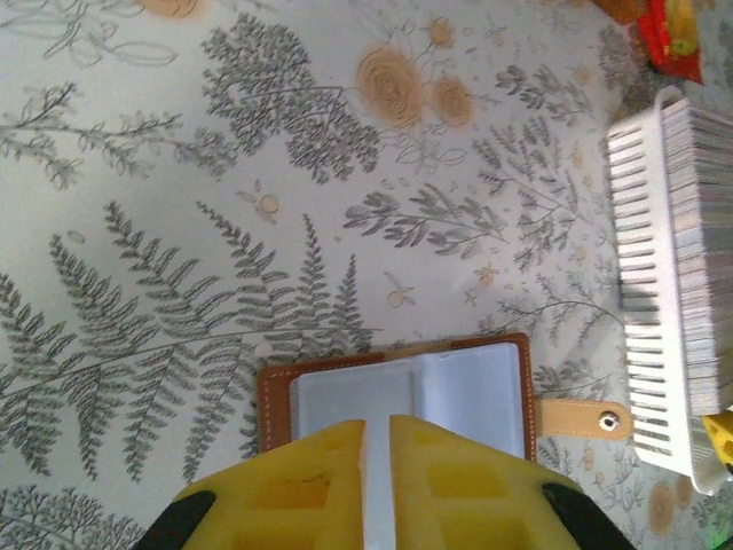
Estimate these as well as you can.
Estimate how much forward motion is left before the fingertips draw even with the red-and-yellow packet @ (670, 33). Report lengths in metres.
0.346 meters ahead.
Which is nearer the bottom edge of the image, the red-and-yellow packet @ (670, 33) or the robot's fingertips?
The robot's fingertips are closer to the bottom edge than the red-and-yellow packet @ (670, 33).
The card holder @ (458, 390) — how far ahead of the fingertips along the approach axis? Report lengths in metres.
That'd be 0.104 meters.
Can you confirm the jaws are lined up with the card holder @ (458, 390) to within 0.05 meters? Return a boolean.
False
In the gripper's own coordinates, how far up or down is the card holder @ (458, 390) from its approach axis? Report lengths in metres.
Move 0.074 meters down.
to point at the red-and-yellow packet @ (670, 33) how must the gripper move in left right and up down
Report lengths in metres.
Roughly 0.244 meters right and 0.092 meters up.
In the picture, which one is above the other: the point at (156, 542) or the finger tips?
In the picture, the finger tips are above the point at (156, 542).
